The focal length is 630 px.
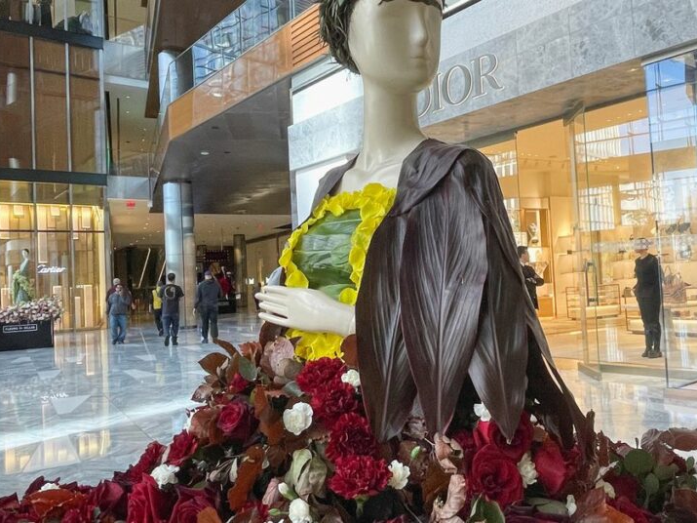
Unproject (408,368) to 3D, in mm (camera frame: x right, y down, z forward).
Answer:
(104, 183, 1078)

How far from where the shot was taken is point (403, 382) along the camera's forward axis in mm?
1081

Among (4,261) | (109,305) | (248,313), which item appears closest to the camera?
(109,305)

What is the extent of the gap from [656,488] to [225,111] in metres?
11.3

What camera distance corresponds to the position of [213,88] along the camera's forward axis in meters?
12.2

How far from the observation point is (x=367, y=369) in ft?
3.55

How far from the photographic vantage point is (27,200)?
63.6ft

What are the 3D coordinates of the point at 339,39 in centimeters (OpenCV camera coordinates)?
(-2, -52, 147)

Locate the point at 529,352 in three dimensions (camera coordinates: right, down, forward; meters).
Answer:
(0.32, 0.16, 1.09)

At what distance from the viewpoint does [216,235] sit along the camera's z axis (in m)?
32.8

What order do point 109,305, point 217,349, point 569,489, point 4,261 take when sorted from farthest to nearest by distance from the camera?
point 4,261 → point 109,305 → point 217,349 → point 569,489

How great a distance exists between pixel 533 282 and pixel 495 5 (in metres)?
3.16

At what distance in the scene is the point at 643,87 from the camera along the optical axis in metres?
6.57

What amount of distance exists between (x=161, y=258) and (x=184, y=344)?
76.0 ft

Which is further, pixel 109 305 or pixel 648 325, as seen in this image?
pixel 109 305

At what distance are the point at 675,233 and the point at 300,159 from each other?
5630mm

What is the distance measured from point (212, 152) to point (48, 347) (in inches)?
222

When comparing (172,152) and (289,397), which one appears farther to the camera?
(172,152)

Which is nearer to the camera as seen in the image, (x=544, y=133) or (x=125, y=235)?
(x=544, y=133)

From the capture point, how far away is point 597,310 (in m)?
7.66

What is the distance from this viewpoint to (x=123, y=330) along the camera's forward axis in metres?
14.4

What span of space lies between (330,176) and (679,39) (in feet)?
17.1

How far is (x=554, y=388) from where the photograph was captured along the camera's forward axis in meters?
1.08
